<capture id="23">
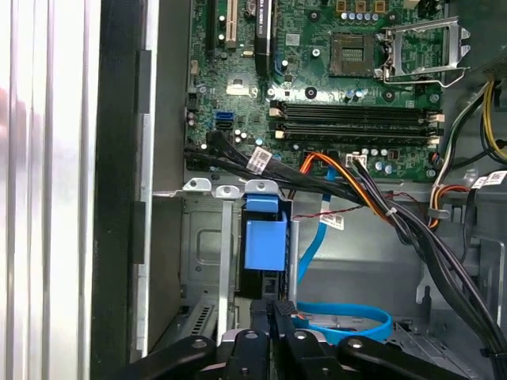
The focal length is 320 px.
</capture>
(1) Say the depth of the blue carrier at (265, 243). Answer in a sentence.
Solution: In this image, the depth of the blue carrier at (265, 243) is roughly 166 millimeters.
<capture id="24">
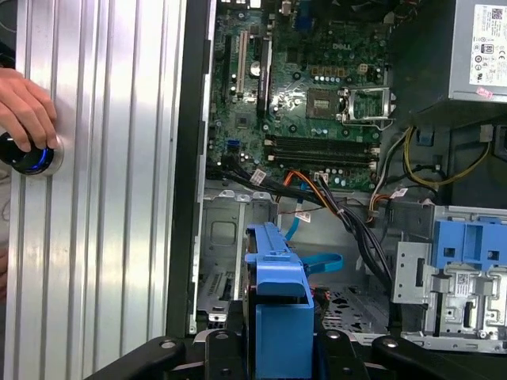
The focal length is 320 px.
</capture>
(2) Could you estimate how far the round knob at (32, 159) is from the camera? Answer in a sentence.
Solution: From the lens, the round knob at (32, 159) is about 423 millimeters away.
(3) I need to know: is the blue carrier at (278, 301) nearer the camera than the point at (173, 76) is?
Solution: yes
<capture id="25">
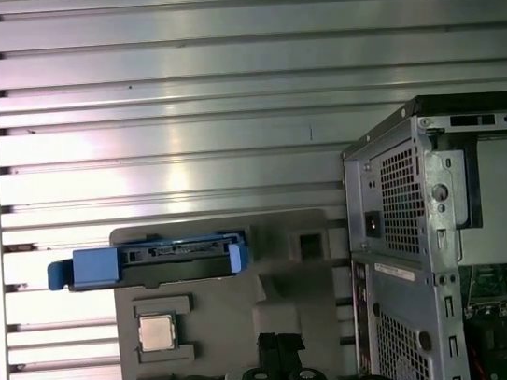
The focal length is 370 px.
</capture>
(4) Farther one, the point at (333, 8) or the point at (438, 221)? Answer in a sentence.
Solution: Between the point at (333, 8) and the point at (438, 221), the one lying at greater depth is the point at (333, 8).
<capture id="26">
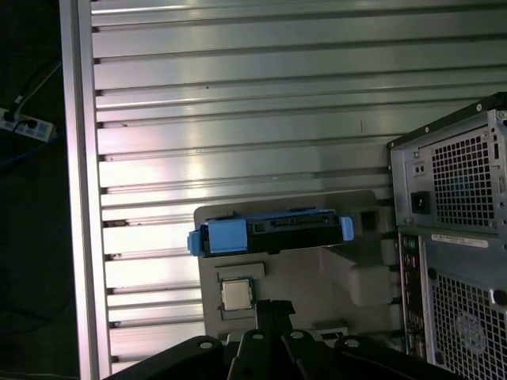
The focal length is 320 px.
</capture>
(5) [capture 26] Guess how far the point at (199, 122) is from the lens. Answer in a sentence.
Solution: Relative to the camera, the point at (199, 122) sits at a depth of 383 millimeters.
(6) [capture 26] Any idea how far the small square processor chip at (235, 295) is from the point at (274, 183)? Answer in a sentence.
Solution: distance from the small square processor chip at (235, 295) to the point at (274, 183) is roughly 138 millimeters
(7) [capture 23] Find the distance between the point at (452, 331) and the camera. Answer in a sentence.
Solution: From where the picture was taken, the point at (452, 331) is about 273 millimeters away.
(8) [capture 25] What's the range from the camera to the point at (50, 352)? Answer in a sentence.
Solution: The distance between the camera and the point at (50, 352) comes out to 362 millimeters.
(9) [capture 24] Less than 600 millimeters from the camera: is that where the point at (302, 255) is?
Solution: yes
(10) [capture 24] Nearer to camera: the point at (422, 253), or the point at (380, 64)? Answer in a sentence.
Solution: Of the point at (422, 253) and the point at (380, 64), the one in front from the camera's view is the point at (422, 253).
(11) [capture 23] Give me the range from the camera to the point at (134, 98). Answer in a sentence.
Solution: The point at (134, 98) has a depth from the camera of 152 millimeters.
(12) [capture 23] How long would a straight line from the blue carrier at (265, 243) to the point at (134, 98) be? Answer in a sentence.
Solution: From the blue carrier at (265, 243) to the point at (134, 98) it is 98 millimeters.
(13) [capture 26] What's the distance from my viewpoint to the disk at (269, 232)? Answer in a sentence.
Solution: The z-distance from the camera to the disk at (269, 232) is 223 millimeters.
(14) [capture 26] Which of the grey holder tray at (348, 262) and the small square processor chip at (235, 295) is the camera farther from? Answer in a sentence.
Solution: Between the small square processor chip at (235, 295) and the grey holder tray at (348, 262), the one that lies farther from the camera is the small square processor chip.
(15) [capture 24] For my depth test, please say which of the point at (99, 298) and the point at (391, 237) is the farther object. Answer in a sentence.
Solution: From the camera's viewpoint, the farther of the point at (99, 298) and the point at (391, 237) is the point at (99, 298).
